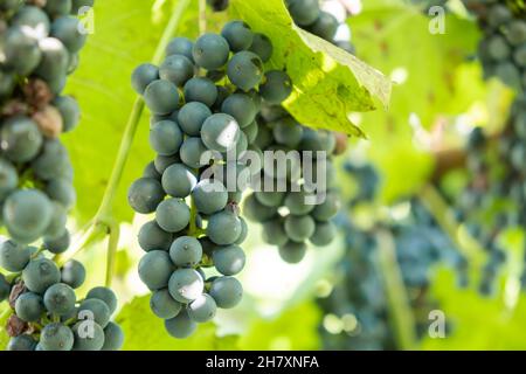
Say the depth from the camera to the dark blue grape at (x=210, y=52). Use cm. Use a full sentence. The dark blue grape at (x=210, y=52) appears at a camera distance of 54.3 centimeters.
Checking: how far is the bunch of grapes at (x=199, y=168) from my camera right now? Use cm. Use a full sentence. The z-distance from the camera to the bunch of grapes at (x=199, y=168) is 53.3 centimeters.
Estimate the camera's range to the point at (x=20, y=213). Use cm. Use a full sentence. Measured from the camera, the point at (x=20, y=213) is 44.9 centimeters away.
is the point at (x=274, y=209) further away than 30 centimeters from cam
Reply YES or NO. YES
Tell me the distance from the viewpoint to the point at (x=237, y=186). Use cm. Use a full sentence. Looking through the camera, the point at (x=237, y=186) is about 53.3 centimeters away.
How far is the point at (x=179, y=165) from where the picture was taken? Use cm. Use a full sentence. The depth at the point at (x=179, y=165) is 52.7 centimeters.
